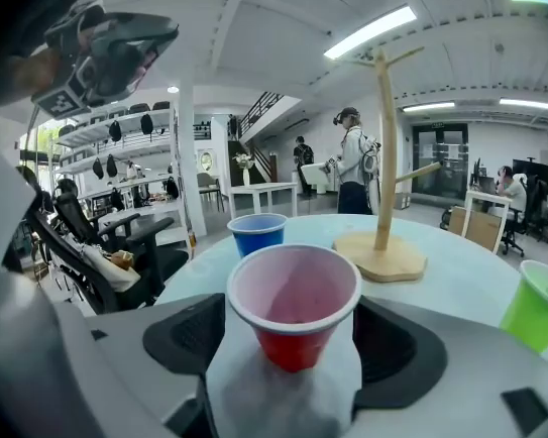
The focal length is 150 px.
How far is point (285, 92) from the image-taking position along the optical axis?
2723 millimetres

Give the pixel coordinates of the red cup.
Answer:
(295, 309)

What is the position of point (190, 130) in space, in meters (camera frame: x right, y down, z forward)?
(-1.412, -1.463, 2.203)

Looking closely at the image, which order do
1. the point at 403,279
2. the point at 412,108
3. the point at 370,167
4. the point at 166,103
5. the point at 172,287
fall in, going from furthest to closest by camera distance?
the point at 412,108, the point at 166,103, the point at 370,167, the point at 172,287, the point at 403,279

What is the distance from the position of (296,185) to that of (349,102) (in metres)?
3.209

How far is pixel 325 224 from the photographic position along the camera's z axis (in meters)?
0.406

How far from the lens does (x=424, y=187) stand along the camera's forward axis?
3.836m

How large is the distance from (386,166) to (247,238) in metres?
0.222

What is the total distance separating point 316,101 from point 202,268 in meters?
4.389

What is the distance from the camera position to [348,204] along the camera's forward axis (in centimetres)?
154.2

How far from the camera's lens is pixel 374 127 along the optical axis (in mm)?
2852

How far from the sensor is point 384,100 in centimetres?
16.0

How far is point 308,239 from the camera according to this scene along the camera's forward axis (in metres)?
0.324

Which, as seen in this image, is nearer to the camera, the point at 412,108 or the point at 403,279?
the point at 403,279

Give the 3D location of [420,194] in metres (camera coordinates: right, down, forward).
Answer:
(5.073, -0.894, 3.963)

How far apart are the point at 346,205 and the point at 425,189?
16.539ft

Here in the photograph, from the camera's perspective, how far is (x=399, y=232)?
0.301 meters

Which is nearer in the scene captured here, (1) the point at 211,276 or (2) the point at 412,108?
(1) the point at 211,276
